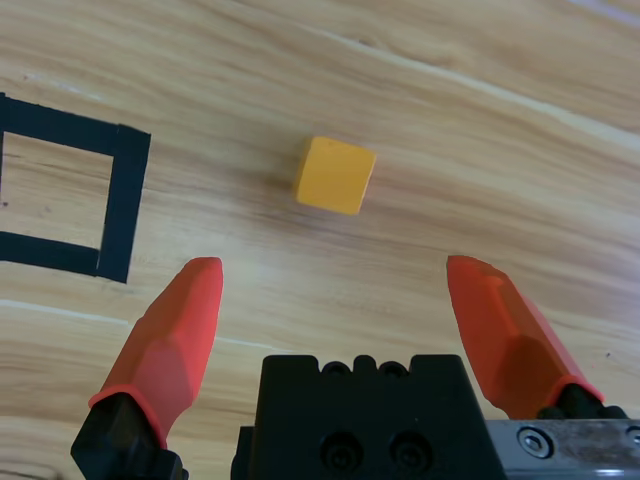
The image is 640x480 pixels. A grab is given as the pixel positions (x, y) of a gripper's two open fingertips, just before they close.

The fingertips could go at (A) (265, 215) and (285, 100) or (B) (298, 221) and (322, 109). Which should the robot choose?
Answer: B

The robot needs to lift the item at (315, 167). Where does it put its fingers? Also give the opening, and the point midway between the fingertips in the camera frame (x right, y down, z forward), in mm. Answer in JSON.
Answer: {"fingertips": [[282, 158], [371, 184]], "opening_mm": 61, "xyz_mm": [5, -49, 253]}

